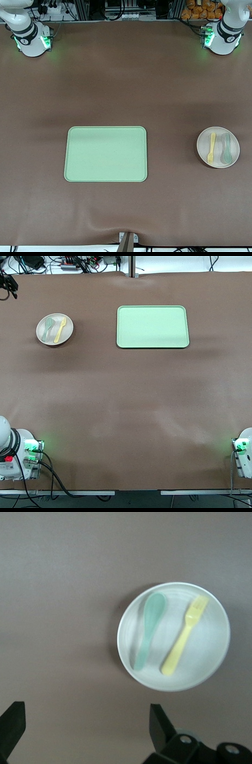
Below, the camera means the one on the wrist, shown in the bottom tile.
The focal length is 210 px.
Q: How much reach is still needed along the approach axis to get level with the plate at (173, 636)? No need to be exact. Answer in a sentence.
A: In the gripper's forward direction, the gap from the tips to the plate at (173, 636) measures 24 centimetres.
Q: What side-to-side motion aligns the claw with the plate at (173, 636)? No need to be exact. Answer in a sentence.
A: To line the gripper up with the plate at (173, 636), it needs to move 15 centimetres right.
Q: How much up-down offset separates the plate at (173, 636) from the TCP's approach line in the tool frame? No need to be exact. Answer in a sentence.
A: Measured in the wrist cam image, the plate at (173, 636)'s vertical distance from the end effector's aim line is 4 centimetres up.
